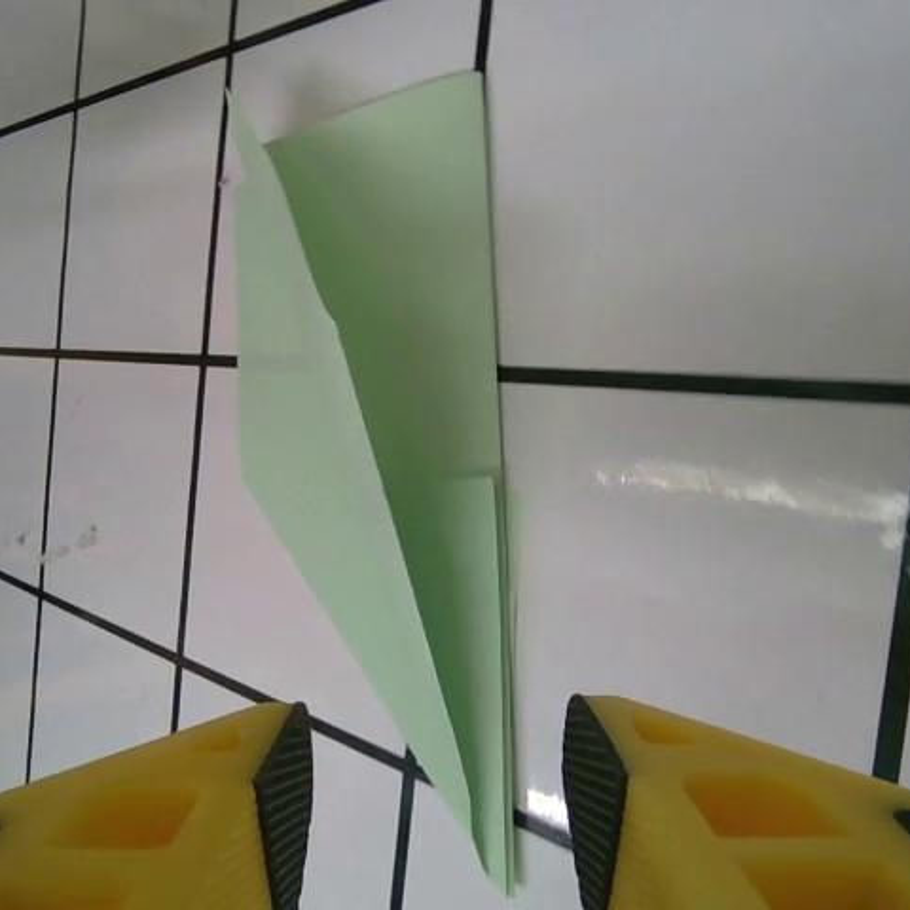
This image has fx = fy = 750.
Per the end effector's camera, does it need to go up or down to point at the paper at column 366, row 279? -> Shift up.
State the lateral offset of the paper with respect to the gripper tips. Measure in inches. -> 0.7 inches left, roughly.
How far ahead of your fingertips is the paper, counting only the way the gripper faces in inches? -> Around 5.3 inches to go.
